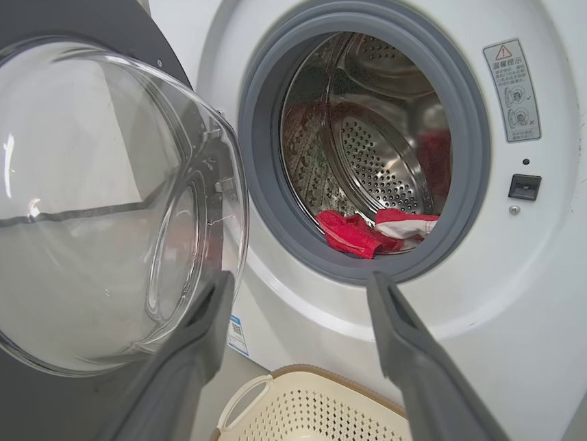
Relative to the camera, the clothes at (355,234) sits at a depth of 533mm.
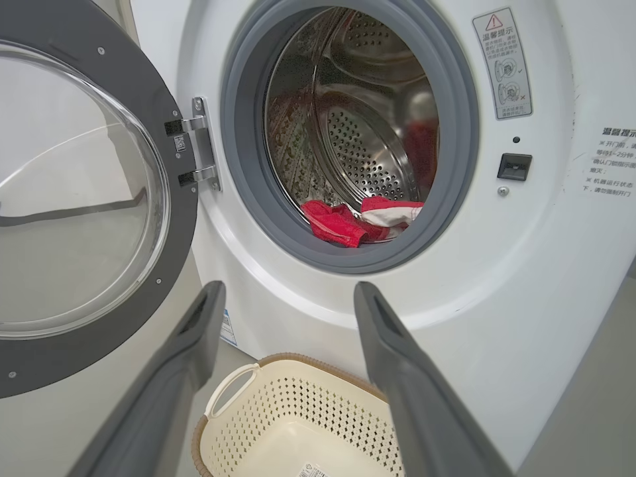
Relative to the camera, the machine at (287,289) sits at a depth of 542mm.
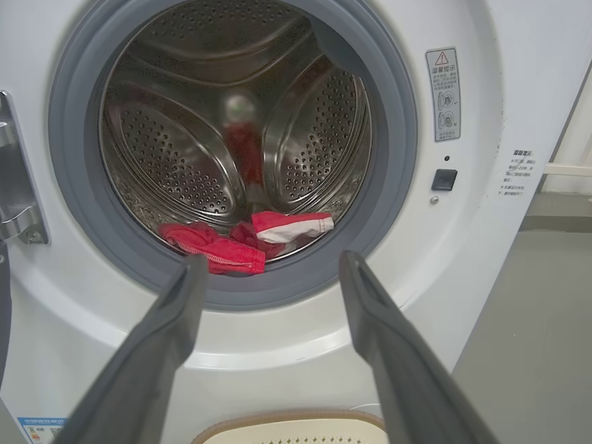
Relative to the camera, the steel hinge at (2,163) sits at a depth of 263mm.
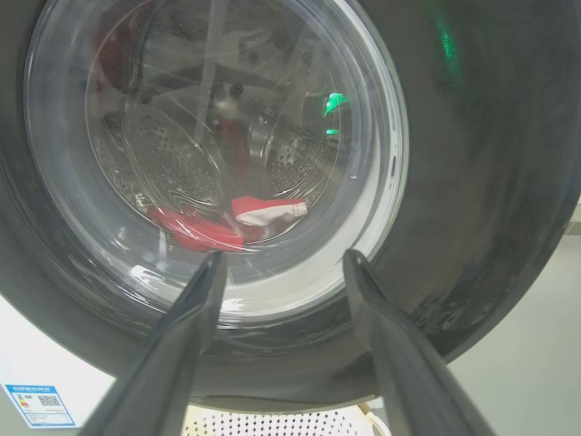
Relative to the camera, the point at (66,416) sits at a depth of 420mm.
